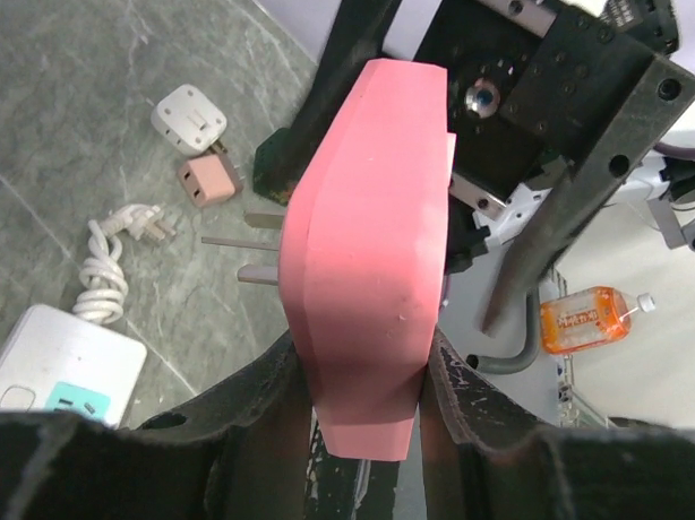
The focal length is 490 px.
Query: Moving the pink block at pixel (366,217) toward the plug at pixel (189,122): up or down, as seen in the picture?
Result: up
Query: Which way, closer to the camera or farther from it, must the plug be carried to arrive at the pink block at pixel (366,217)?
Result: closer
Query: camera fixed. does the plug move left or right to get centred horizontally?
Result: right
